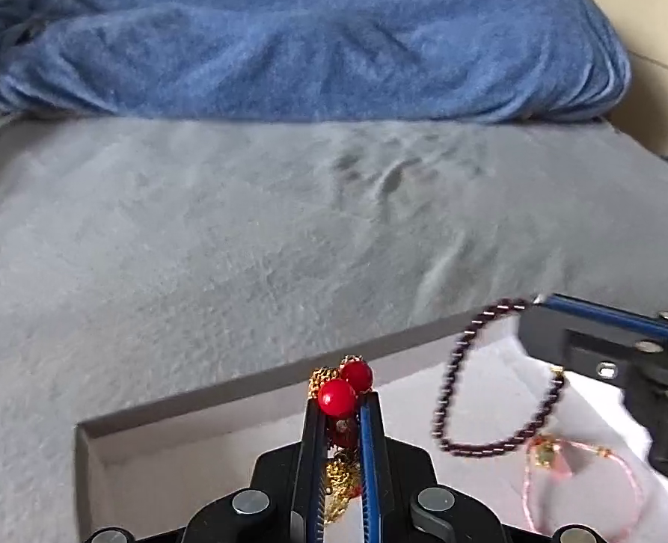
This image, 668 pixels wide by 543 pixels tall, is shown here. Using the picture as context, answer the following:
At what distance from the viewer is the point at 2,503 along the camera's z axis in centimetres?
17.5

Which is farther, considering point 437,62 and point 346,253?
point 437,62

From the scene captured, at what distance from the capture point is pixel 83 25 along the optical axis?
0.658 meters

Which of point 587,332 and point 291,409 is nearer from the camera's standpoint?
point 587,332

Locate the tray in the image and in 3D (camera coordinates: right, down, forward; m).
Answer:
[97,449], at (-0.119, 0.087, 0.196)

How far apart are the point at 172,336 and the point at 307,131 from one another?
463mm

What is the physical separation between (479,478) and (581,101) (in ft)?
2.716

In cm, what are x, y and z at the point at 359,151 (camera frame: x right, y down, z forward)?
(3.3, -16.0, 60.1)

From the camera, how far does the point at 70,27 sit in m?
0.650

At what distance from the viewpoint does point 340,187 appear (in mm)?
488

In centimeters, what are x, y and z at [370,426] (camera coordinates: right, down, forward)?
(0.8, 3.5, 9.9)

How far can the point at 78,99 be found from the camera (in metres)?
0.660

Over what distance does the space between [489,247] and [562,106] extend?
563 millimetres

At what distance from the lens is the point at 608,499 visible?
199 millimetres

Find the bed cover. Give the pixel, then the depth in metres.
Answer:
(164, 254), 0.369 metres

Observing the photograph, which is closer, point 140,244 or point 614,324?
point 614,324

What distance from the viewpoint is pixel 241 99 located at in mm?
724

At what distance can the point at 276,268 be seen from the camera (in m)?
0.365

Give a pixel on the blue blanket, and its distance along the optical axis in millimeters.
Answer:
(315, 29), 723 millimeters

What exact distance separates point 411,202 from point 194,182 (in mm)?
234
